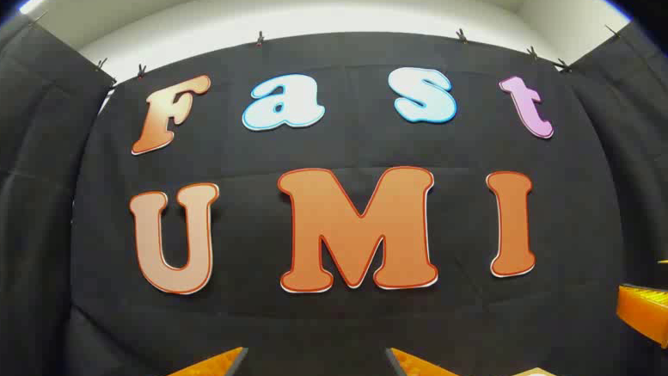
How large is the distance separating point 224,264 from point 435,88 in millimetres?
835

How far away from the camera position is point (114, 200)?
731 mm

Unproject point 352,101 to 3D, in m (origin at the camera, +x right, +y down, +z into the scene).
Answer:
(0.056, -0.281, 0.754)

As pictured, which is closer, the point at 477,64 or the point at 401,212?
the point at 401,212

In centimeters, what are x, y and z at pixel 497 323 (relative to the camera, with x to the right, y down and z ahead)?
(42.6, 36.1, 52.4)

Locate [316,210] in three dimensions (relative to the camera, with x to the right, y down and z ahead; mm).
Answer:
(-41, 60, 650)

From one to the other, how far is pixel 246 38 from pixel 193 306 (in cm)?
118.1

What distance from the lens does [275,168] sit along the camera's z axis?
2.300 ft

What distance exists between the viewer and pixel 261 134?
742 mm

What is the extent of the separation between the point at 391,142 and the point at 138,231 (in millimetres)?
793

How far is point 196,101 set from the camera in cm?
82.2

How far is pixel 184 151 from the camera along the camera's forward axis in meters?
0.758

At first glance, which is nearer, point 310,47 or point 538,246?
point 538,246

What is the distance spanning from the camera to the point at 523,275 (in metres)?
0.565

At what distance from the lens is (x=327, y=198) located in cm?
65.7

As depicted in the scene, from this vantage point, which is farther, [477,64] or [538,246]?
[477,64]

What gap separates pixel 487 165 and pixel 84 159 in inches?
57.25

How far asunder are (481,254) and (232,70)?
39.52 inches

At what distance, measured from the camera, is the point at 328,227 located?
2.086ft

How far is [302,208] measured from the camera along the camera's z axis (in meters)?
0.652

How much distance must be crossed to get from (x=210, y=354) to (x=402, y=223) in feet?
2.117
